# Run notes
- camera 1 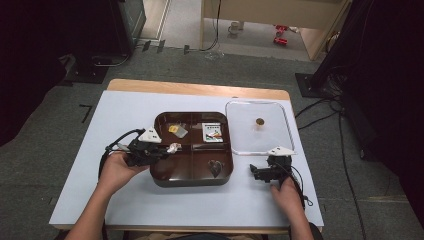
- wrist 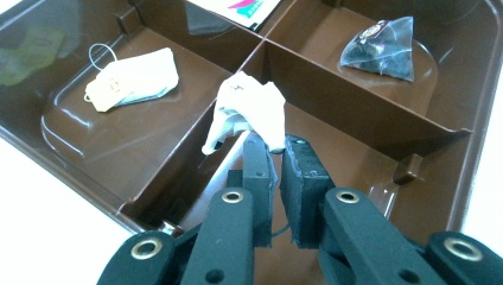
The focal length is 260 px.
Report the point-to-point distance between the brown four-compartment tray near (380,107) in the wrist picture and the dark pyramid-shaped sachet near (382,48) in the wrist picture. Approx. 7.3 cm
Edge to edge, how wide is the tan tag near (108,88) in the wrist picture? Approx. 2.5 cm
